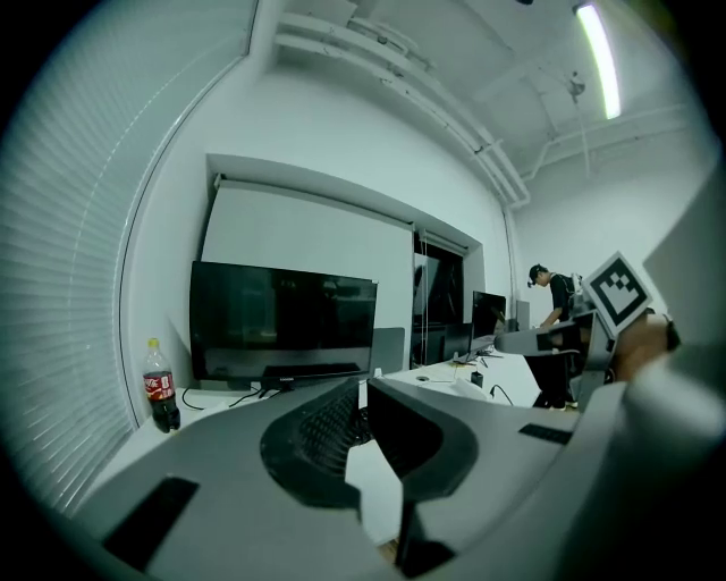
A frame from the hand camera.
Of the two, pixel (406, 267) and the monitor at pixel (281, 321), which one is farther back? pixel (406, 267)
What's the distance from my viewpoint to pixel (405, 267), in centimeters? approximately 119.7 cm
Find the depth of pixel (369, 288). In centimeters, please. approximately 63.4 cm
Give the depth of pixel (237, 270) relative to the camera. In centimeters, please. approximately 45.1 cm
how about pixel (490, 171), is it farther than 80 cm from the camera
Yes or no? yes
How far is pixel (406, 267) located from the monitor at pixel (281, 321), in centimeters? approximately 94.1 cm
